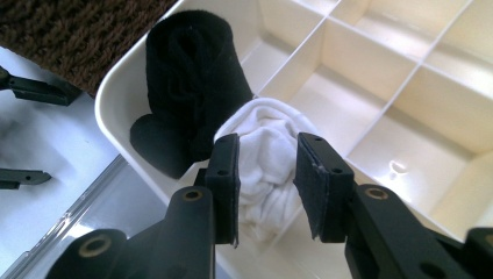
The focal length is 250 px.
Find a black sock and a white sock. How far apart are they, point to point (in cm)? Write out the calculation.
Black sock: pixel (190, 99), depth ≈ 12.6 cm
White sock: pixel (268, 169), depth ≈ 12.8 cm
Offset in the image plane ≈ 5.2 cm
Depth offset = 12.8 - 12.6 = 0.2 cm
Total distance = √(offset in the image plane² + depth offset²) = √(5.2² + 0.2²) = 5.2 cm
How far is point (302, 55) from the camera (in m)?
0.155
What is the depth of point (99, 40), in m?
0.189
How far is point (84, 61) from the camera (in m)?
0.189
